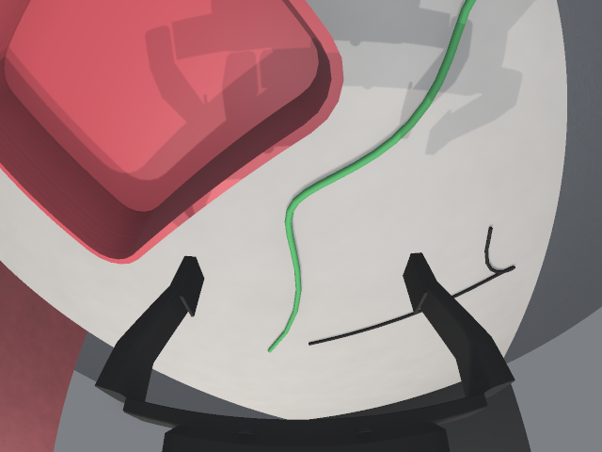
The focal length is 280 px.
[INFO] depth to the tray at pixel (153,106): 0.130 m
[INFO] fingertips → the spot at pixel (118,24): 0.160 m
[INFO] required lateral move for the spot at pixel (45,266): Left
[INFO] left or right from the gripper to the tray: Left
